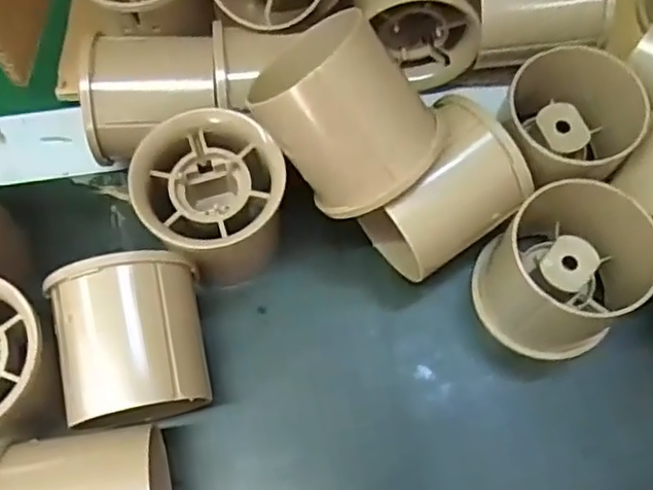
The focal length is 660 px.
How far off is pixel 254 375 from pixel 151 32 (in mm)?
151

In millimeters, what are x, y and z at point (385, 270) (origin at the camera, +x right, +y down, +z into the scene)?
(24, 11, 276)

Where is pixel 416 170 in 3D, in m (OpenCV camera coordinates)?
(0.031, -0.025, 0.227)

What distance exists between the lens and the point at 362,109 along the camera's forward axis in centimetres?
22.5

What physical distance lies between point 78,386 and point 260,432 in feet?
0.274

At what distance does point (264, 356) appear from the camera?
0.898 feet

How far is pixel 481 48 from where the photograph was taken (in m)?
0.278

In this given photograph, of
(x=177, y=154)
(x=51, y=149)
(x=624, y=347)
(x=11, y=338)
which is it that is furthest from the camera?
(x=51, y=149)

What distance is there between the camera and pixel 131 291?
0.756 ft

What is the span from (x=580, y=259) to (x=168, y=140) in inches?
6.18

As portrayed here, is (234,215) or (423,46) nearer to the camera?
(234,215)

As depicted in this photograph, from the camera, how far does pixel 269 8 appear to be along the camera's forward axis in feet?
0.939

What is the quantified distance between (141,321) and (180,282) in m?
0.019

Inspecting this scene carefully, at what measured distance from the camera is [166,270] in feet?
0.749

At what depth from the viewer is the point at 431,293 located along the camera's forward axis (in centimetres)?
27.7

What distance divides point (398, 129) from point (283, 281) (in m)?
0.081

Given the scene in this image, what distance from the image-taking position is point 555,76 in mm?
278

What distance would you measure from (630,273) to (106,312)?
0.190 meters

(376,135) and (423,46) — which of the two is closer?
(376,135)

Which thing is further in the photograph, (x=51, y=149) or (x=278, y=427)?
(x=51, y=149)

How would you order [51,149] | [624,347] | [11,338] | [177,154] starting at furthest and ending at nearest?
1. [51,149]
2. [624,347]
3. [177,154]
4. [11,338]

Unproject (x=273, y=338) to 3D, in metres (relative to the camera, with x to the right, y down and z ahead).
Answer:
(-0.022, 0.039, 0.274)

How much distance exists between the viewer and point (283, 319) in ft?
0.896
